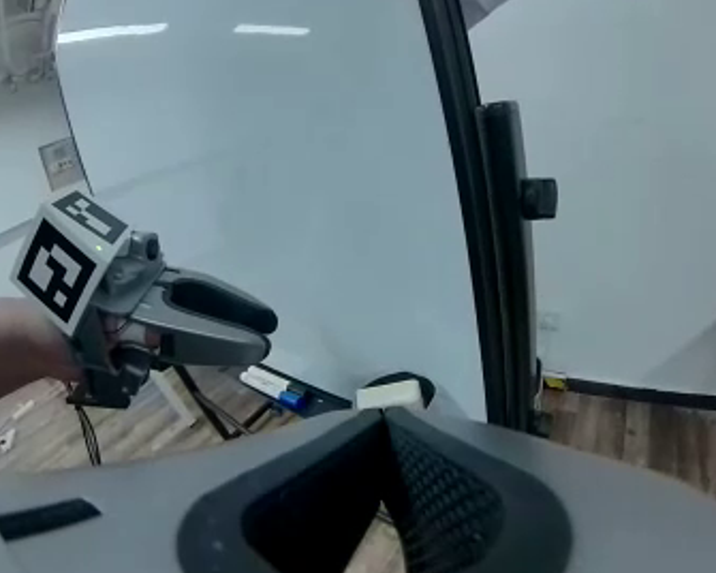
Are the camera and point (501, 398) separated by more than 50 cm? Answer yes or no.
No.
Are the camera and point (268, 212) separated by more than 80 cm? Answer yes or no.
No.
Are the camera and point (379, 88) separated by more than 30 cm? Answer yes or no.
No.
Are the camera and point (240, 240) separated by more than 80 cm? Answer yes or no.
No.
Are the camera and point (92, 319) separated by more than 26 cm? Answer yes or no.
No.
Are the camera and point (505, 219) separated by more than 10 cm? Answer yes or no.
Yes.
